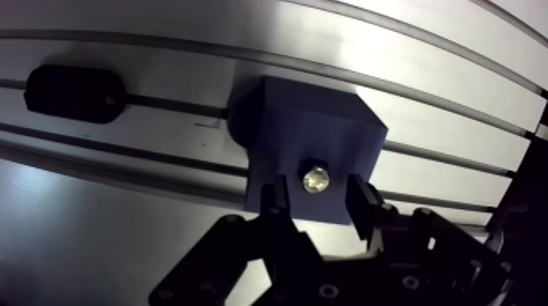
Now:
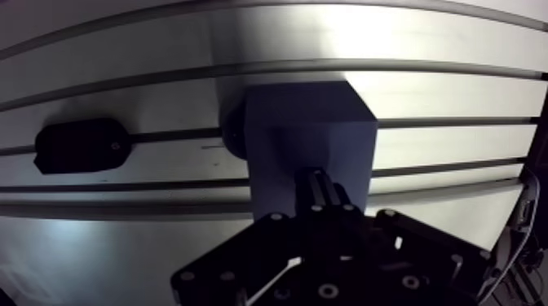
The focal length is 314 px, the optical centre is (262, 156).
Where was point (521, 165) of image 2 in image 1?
[490, 215]
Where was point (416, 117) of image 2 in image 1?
[404, 145]
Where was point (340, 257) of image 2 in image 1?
on the gripper
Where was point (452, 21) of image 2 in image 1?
[458, 63]
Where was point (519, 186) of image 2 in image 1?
[485, 234]
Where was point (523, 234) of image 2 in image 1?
hidden
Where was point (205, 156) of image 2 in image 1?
[195, 134]
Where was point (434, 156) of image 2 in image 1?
[412, 186]
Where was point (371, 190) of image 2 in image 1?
hidden
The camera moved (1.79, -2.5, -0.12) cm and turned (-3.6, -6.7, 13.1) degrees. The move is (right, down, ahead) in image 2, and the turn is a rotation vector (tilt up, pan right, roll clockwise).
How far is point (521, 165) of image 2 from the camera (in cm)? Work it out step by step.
Match in image 1: (490, 215)
Lens distortion: too large to triangulate
Depth by eye ~ 26.6 cm
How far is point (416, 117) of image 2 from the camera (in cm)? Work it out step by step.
Match in image 1: (404, 145)
Lens distortion: too large to triangulate
Depth by eye ~ 24.6 cm
